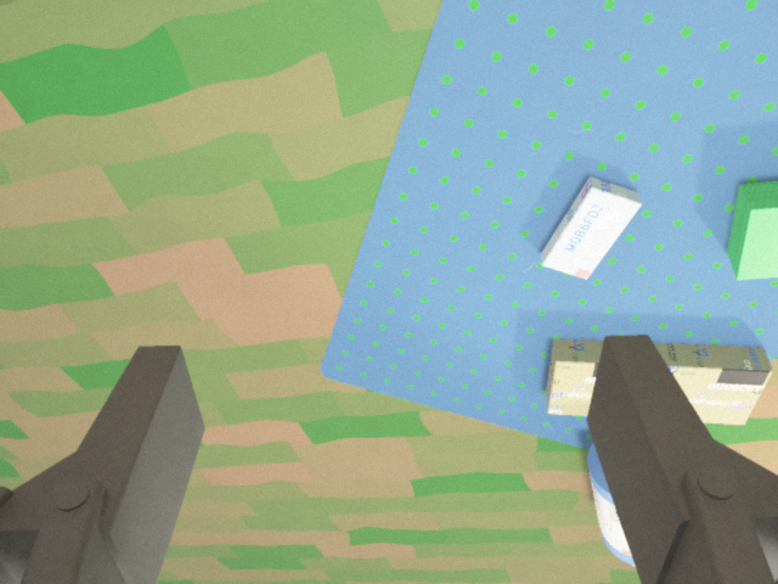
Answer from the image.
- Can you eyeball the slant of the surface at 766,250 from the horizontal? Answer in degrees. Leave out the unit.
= 0
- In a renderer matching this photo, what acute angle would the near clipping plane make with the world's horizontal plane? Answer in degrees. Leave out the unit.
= 45
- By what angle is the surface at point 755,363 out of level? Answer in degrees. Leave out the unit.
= 90
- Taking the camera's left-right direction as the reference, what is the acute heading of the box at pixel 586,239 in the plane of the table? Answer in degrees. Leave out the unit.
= 73
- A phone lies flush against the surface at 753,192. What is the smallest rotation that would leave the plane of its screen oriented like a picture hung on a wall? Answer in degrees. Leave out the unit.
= 0
